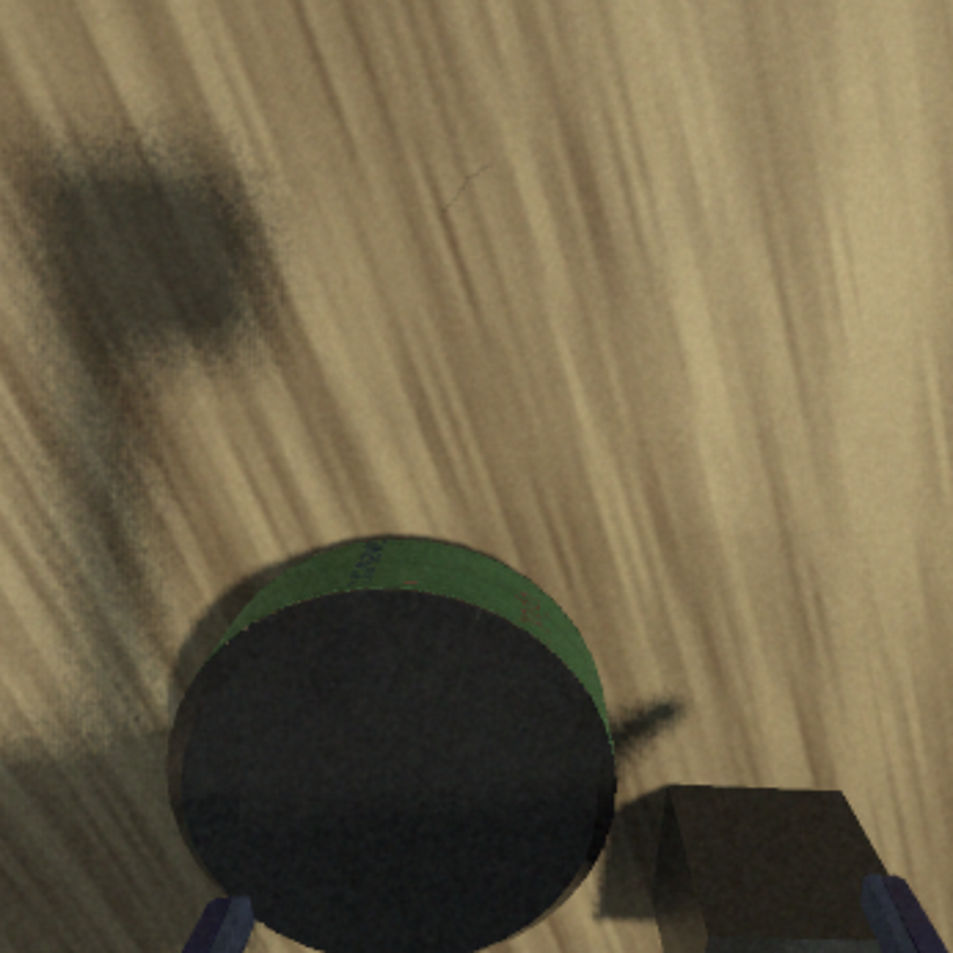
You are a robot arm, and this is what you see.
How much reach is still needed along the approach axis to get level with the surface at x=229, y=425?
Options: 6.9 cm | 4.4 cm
6.9 cm
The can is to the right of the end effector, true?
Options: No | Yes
No
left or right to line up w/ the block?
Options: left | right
right
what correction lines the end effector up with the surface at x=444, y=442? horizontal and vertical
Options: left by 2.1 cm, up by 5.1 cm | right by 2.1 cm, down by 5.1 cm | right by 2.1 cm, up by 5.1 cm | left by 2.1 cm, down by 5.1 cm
left by 2.1 cm, up by 5.1 cm
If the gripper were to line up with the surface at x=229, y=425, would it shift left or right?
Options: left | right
left
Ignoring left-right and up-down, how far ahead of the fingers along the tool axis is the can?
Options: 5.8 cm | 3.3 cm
3.3 cm
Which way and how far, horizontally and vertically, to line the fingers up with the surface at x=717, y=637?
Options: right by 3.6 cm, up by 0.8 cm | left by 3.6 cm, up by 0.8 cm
right by 3.6 cm, up by 0.8 cm
